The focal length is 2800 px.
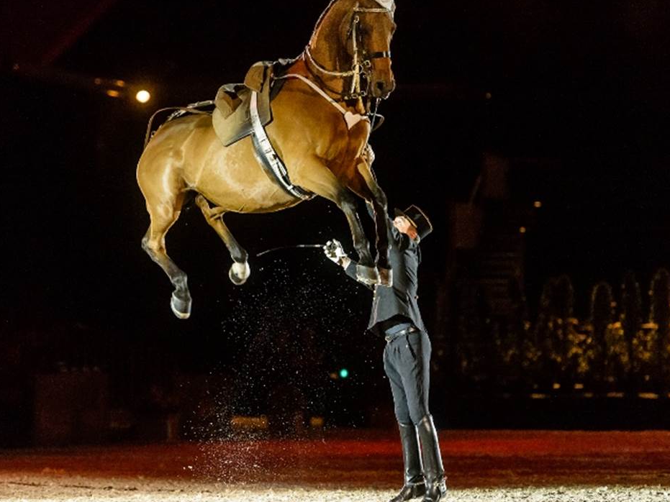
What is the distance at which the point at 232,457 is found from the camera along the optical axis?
32079mm

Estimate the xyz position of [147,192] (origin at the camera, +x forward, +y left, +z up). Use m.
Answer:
(17.70, 1.18, 0.37)

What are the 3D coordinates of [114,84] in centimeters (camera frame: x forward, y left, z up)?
(2639, 208, 157)

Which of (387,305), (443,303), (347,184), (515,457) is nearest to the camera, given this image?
(347,184)

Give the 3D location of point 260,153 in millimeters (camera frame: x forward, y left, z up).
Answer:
(16119, 427, 562)

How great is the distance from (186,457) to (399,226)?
1395cm

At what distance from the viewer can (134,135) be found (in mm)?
32575

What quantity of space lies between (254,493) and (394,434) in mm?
16778

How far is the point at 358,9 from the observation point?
611 inches

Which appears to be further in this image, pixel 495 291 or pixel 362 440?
pixel 495 291

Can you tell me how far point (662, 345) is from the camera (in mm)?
44440

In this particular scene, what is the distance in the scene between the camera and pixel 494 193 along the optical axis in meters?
47.8

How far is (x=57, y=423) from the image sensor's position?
37007 mm

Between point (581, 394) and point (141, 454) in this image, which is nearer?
point (141, 454)

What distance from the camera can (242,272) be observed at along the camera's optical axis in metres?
17.2

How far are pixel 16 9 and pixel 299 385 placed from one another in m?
9.14

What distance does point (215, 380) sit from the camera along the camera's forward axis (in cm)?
3989

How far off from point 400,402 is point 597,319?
83.1 ft

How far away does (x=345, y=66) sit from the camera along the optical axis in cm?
1601

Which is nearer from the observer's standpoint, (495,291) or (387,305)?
(387,305)

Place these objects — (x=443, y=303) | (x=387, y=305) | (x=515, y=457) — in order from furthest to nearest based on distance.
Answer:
(x=443, y=303), (x=515, y=457), (x=387, y=305)

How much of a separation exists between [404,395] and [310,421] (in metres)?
21.0

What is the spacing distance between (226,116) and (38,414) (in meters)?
20.8
